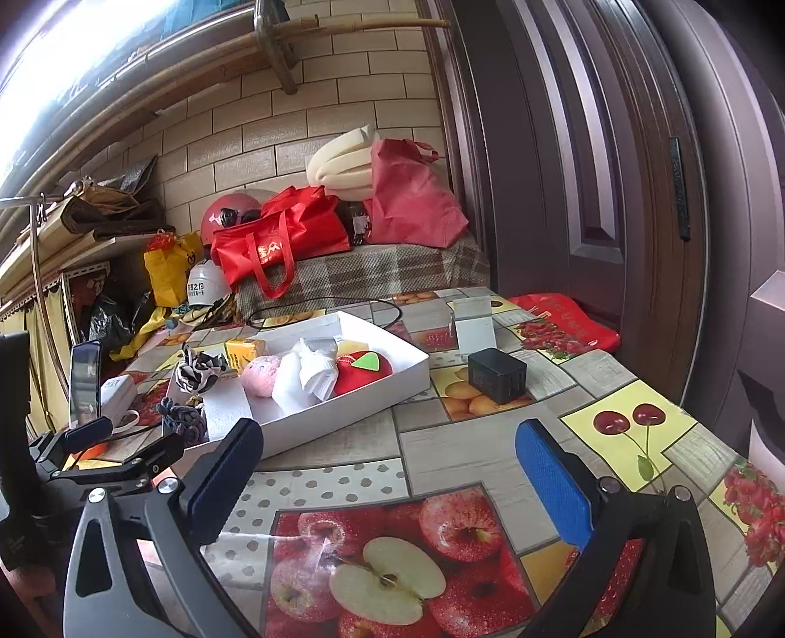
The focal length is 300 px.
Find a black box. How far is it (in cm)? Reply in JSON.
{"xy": [497, 373], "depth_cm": 29.5}
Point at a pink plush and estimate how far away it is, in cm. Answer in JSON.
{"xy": [257, 377], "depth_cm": 33.6}
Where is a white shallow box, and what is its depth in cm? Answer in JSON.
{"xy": [284, 433], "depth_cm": 25.9}
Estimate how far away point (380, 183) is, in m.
0.744
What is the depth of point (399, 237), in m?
0.793
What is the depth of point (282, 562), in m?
0.151
